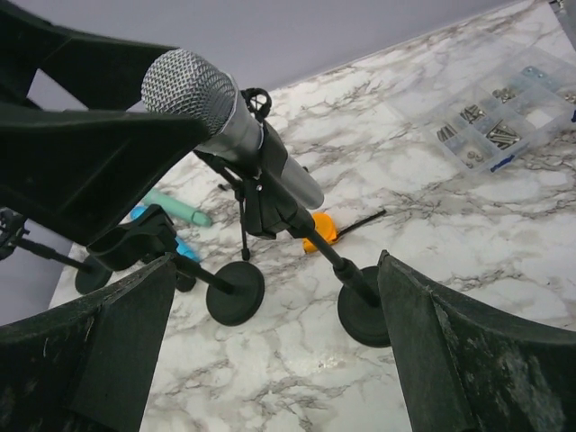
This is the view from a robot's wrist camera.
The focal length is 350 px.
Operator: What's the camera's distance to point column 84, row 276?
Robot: Point column 84, row 276 sits about 78.8 cm away.
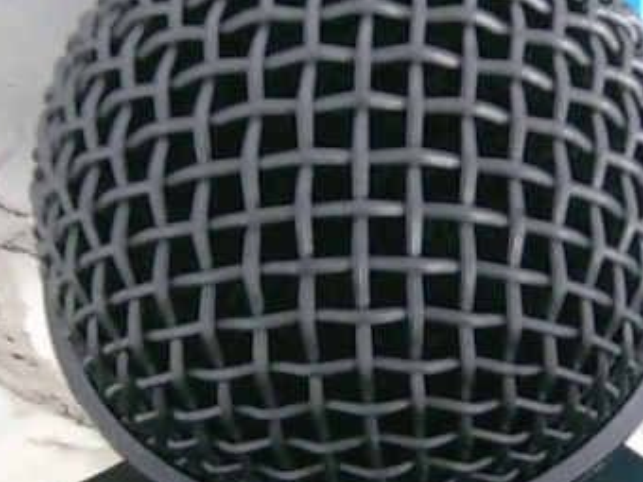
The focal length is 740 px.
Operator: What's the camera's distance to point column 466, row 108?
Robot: Point column 466, row 108 sits about 6.0 cm away.
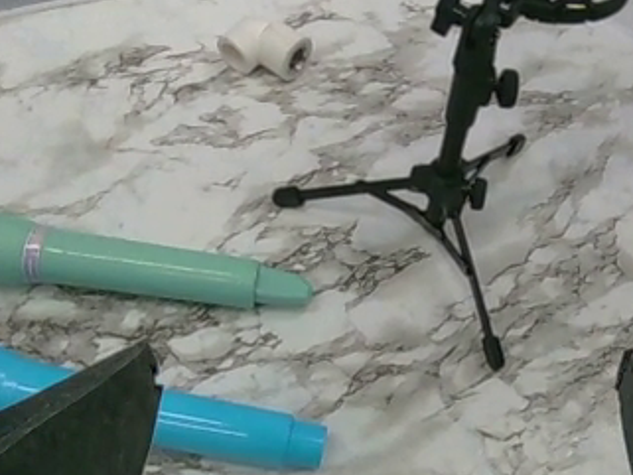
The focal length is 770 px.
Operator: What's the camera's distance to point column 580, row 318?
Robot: Point column 580, row 318 sits about 51.4 cm away.
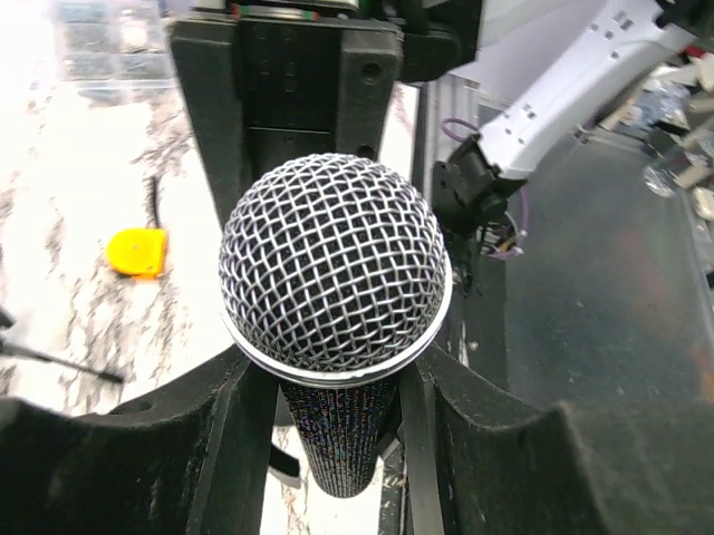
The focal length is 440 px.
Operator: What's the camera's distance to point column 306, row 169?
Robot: Point column 306, row 169 sits about 10.1 cm away.
